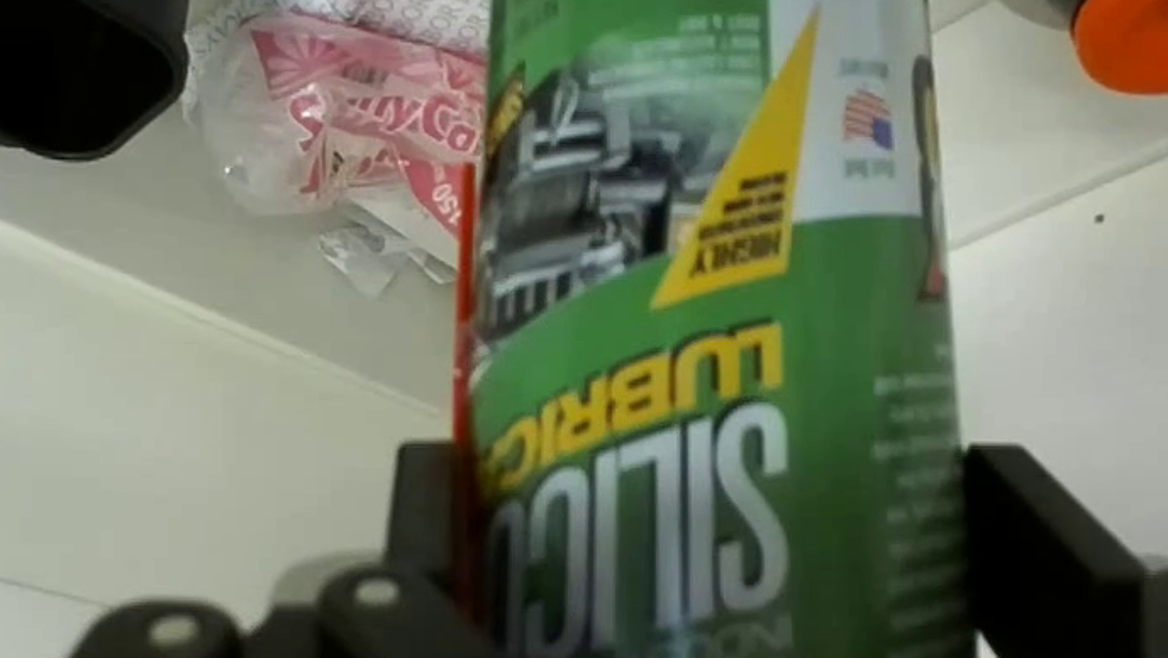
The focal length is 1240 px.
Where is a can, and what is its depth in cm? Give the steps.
Position in the image: (704, 348)
Edges: (466, 313), (946, 283)
Apparent span = √((946 - 466)² + (313 - 283)²) = 481 px
Real span ≈ 6.0 cm
Distance = focal length × real span / apparent span = 1240 × 6.0 / 481 = 15.5 cm
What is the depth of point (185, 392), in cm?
78.7
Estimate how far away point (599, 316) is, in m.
0.15
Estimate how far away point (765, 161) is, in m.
0.15
